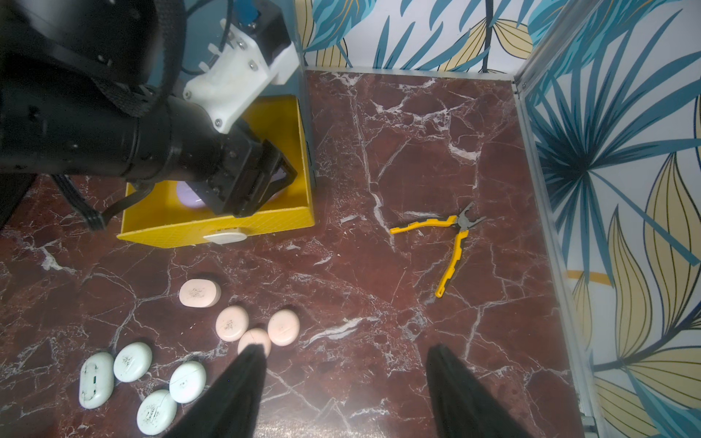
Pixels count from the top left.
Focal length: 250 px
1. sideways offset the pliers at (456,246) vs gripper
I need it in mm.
193 to the right
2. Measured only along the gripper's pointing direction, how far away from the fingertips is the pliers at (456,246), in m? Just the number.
0.302
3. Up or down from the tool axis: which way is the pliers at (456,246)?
down
